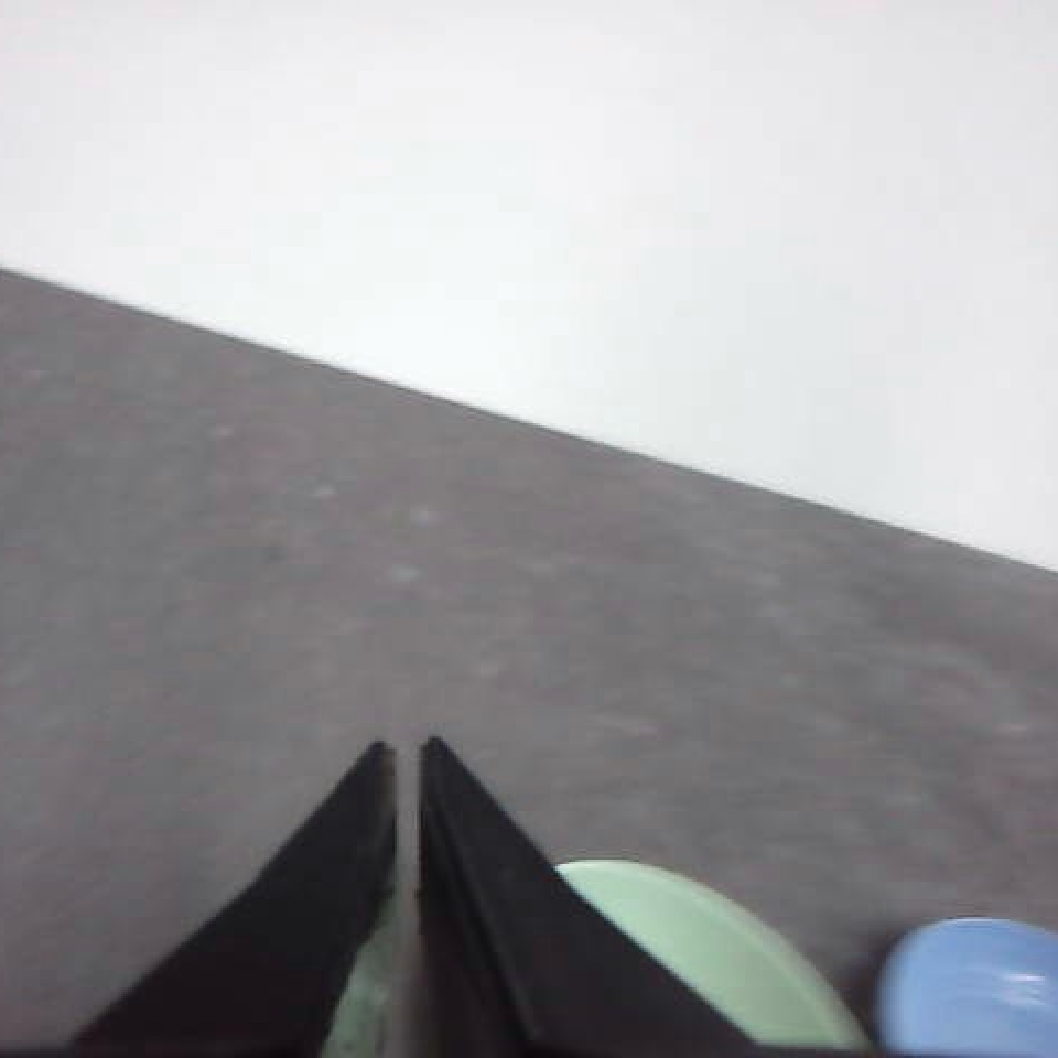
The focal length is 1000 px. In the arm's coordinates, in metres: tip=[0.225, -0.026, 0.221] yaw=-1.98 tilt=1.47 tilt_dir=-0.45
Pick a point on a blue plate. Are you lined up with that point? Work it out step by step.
Blue plate: at (973, 986)
Spot straight below the gripper: below the image
Error right in the image ≈ 0.314 m
Error up in the image ≈ 0.196 m
Image right, in the arm's axes = (cos(yaw), sin(yaw)) = (cos(-1.98), sin(-1.98)) = (-0.398, -0.917)
Image up, in the arm's axes = (-sin(yaw), cos(yaw)) = (0.917, -0.398)
Move = error right × image right + error up × image up = 0.314 × (-0.398, -0.917) + 0.196 × (0.917, -0.398) = (0.055, -0.366) m
New position = tip + move = (0.225, -0.026) + (0.055, -0.366) = (0.280, -0.392) m
Length of the move = √(0.055² + (-0.366)²) = 0.370 m
Lined up (within 0.02 m)? 0.370 ≥ 0.02, so no
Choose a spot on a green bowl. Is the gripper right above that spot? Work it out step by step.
Green bowl: at (741, 968)
Spot straight below the gripper: below the image
Error right in the image ≈ 0.171 m
Error up in the image ≈ 0.142 m
Image right, in the arm's axes = (cos(yaw), sin(yaw)) = (cos(-1.98), sin(-1.98)) = (-0.398, -0.917)
Image up, in the arm's axes = (-sin(yaw), cos(yaw)) = (0.917, -0.398)
Move = error right × image right + error up × image up = 0.171 × (-0.398, -0.917) + 0.142 × (0.917, -0.398) = (0.062, -0.213) m
New position = tip + move = (0.225, -0.026) + (0.062, -0.213) = (0.287, -0.239) m
Length of the move = √(0.062² + (-0.213)²) = 0.222 m
Lined up (within 0.02 m)? 0.222 ≥ 0.02, so no
